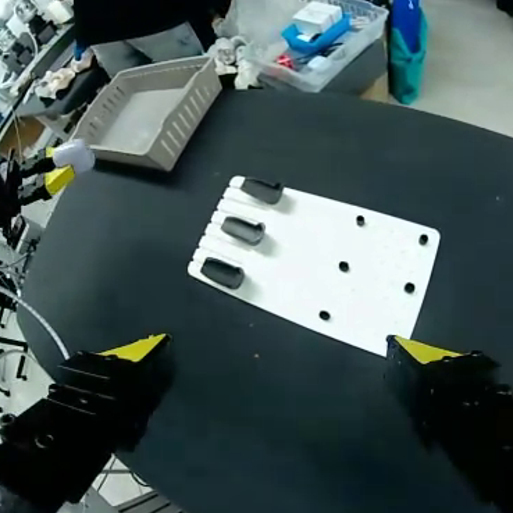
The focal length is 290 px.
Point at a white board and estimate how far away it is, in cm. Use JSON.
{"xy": [371, 287], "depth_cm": 31.8}
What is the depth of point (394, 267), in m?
0.318
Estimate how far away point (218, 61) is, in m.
0.813
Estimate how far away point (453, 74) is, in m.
1.308
